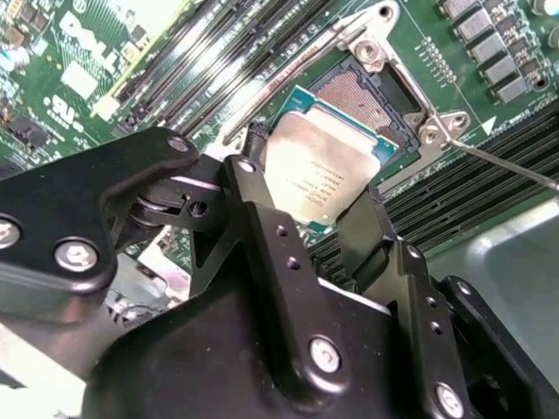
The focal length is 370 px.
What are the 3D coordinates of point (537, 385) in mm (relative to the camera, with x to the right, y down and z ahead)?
(62, 42, 88)

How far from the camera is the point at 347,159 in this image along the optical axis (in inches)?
5.69

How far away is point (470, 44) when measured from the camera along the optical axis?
0.138 meters

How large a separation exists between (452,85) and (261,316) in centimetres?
13.0

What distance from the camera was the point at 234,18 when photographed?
5.59 inches

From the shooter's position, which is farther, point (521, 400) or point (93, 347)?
point (521, 400)

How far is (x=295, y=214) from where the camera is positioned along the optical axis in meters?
0.158

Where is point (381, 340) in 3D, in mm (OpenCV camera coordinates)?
(23, 29, 83)

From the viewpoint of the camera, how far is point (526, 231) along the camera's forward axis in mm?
181

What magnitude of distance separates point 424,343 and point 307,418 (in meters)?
0.034

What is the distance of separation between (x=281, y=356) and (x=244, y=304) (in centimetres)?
1.4

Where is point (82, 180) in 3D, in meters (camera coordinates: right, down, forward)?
(-0.041, -0.006, 0.077)

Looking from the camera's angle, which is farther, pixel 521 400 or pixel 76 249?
pixel 521 400

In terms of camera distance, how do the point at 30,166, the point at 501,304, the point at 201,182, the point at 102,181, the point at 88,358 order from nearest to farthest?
the point at 88,358 < the point at 102,181 < the point at 201,182 < the point at 501,304 < the point at 30,166

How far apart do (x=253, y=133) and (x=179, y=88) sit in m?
0.045

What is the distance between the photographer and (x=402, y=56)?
0.146m

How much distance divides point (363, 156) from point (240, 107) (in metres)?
0.059

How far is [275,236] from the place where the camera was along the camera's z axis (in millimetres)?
84

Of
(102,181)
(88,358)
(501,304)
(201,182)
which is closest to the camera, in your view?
(88,358)

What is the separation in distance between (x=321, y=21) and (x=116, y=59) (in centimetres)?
8.8

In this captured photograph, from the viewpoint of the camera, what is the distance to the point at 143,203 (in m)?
0.101

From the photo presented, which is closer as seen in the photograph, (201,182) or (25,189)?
(25,189)

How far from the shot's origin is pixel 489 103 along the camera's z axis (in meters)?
0.154
